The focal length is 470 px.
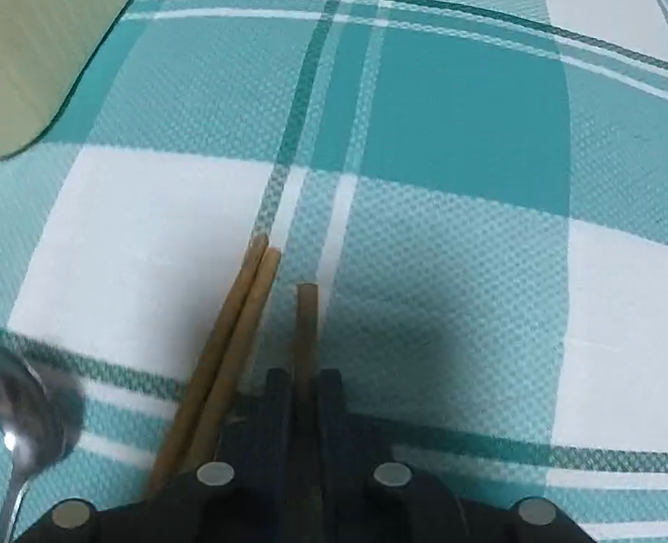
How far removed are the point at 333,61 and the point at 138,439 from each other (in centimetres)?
14.5

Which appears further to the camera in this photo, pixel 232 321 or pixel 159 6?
pixel 159 6

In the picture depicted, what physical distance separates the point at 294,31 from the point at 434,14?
0.194ft

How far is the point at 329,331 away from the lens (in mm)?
130

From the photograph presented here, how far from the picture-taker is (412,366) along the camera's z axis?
0.127m

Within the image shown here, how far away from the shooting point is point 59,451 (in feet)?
0.360

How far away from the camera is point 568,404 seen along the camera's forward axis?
0.401ft

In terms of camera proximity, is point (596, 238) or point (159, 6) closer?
point (596, 238)

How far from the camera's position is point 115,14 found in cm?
17.2

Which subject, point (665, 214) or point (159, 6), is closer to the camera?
point (665, 214)

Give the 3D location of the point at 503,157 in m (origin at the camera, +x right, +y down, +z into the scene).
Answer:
(0.058, -0.038, 0.148)

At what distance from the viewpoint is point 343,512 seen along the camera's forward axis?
0.071 m

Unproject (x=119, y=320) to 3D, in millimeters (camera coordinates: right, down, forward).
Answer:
(-65, 15, 131)

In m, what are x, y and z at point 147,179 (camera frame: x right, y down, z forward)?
(-0.063, -0.031, 0.147)

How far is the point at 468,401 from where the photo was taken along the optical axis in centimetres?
12.4

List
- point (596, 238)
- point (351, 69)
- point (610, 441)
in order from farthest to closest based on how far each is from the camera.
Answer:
1. point (351, 69)
2. point (596, 238)
3. point (610, 441)

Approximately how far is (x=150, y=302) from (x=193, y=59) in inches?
3.84

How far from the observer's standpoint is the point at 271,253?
0.449 ft

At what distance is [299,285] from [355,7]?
12.2 cm

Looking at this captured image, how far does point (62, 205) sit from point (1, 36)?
66 millimetres

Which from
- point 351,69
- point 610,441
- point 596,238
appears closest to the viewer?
point 610,441

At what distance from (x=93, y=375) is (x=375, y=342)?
8.5 cm

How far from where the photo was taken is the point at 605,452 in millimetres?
117
